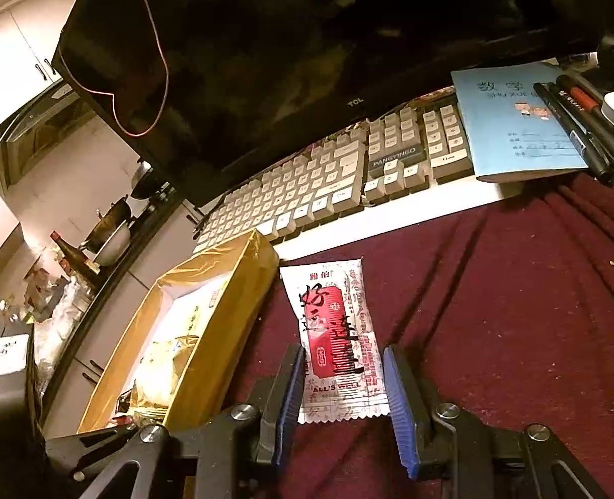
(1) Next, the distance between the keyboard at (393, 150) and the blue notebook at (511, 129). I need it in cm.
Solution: 11.7
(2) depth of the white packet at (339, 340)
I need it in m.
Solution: 0.116
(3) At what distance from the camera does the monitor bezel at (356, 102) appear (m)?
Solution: 0.326
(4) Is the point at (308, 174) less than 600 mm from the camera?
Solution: yep
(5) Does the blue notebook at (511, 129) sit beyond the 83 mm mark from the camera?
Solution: yep
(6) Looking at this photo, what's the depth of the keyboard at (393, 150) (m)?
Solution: 0.275
